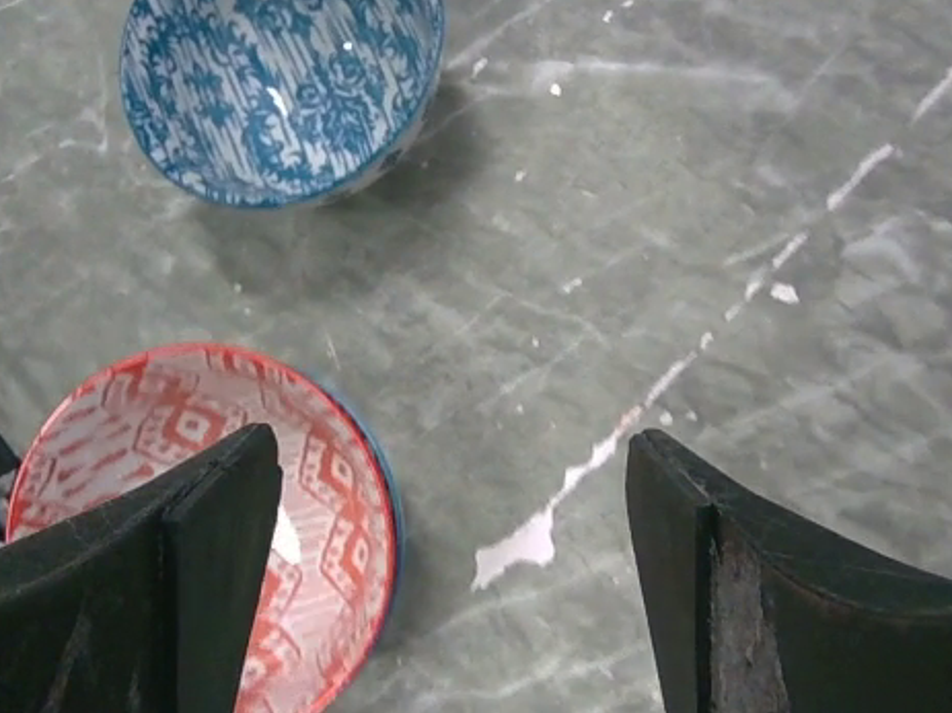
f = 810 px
The blue bowl at pixel (282, 52) sits 23.0 cm from the gripper's fingertips.
In the pointing direction, the distance still to close between the jaws and the red-patterned bowl at pixel (163, 403) is 7.0 cm.
Relative to my fingers, the red-patterned bowl at pixel (163, 403) is on my left.
